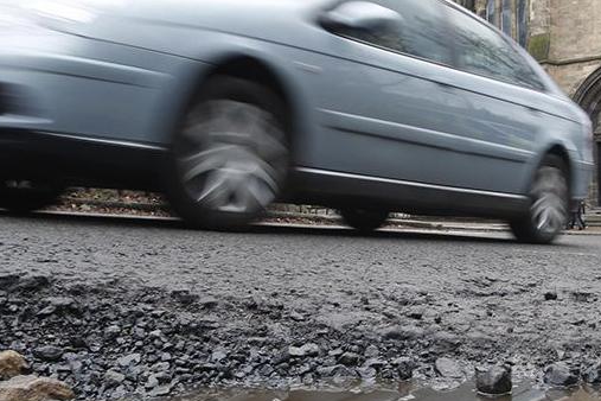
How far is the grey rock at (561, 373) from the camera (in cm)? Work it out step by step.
Opposite edges: (544, 377), (578, 377)
True size ~ 11.2 cm
Size in pixels = 578 - 544 = 34 px
Focal length ~ 880 px
Distance from the camera = focal length * true size / size in pixels = 880 * 11.2 / 34 = 289.9 cm
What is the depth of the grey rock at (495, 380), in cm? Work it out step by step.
Opposite edges: (474, 380), (511, 380)
True size ~ 11.7 cm
Size in pixels = 511 - 474 = 37 px
Distance from the camera = focal length * true size / size in pixels = 880 * 11.7 / 37 = 278.3 cm
